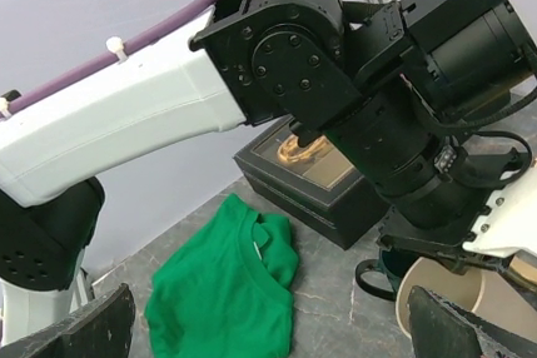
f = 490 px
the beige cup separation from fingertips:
26.0 centimeters
